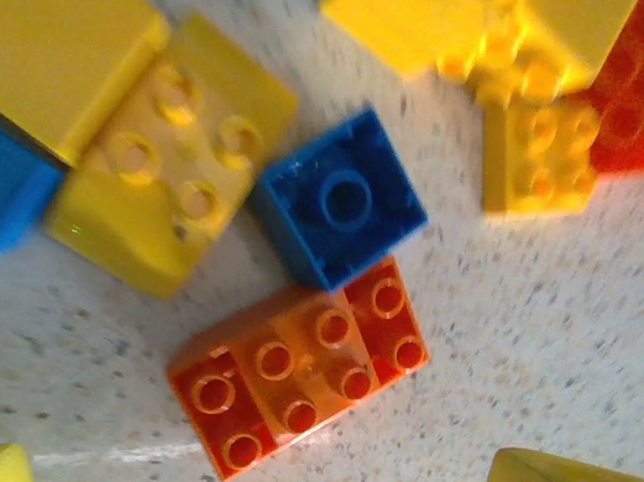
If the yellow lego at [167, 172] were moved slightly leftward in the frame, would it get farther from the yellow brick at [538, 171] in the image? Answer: Yes
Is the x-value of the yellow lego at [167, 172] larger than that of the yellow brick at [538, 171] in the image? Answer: No
